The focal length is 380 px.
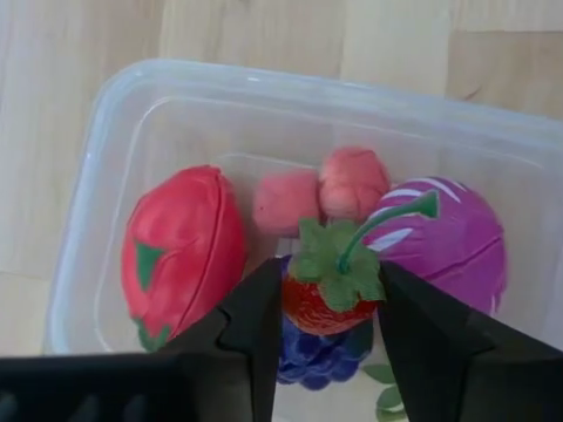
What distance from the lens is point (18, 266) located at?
211mm

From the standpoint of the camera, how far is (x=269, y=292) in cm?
8.3

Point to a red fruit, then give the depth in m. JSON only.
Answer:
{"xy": [183, 253], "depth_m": 0.135}

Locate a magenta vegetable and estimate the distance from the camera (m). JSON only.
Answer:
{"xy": [452, 239], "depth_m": 0.113}

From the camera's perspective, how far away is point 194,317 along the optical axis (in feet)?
0.459

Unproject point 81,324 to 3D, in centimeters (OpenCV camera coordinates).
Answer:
(-10.3, 5.8, 19.9)

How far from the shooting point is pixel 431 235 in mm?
114

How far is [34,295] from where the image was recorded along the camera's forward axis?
20.7 cm

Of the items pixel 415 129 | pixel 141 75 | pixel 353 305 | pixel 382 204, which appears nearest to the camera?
pixel 353 305

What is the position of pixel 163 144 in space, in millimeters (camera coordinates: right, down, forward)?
(-58, -33, 192)

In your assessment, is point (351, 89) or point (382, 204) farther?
point (351, 89)

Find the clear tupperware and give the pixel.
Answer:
(332,87)

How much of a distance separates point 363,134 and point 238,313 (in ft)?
0.384

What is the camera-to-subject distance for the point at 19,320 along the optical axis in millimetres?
208

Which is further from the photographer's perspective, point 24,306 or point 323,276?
point 24,306

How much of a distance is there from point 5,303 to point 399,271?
0.217 m

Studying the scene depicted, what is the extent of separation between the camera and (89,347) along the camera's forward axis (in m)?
0.197

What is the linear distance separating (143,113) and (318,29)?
9.6cm

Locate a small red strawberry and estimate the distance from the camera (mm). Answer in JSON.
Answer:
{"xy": [326, 301], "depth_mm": 99}

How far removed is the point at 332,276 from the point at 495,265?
2.16 inches

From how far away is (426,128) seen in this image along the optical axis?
0.527 ft
